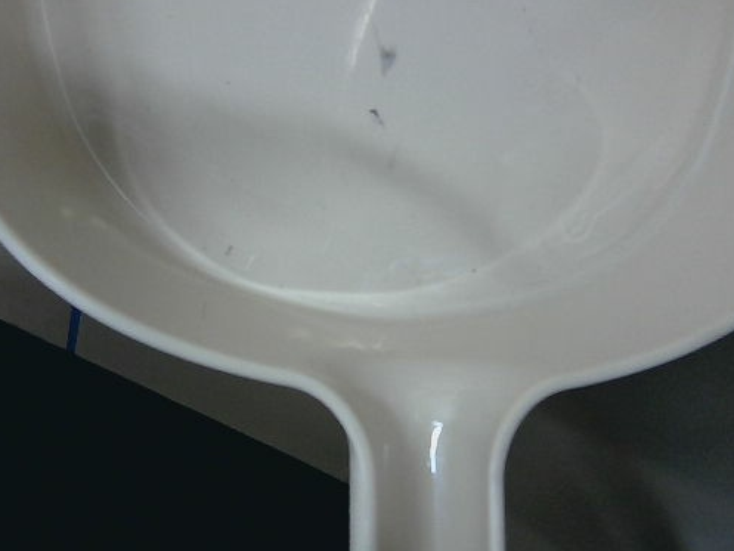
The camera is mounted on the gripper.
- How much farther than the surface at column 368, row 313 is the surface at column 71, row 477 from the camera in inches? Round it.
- 19 inches
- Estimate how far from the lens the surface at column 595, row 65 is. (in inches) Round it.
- 7 inches
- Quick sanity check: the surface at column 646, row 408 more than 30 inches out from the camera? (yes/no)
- no
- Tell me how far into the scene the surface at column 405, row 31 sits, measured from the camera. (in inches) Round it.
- 7 inches
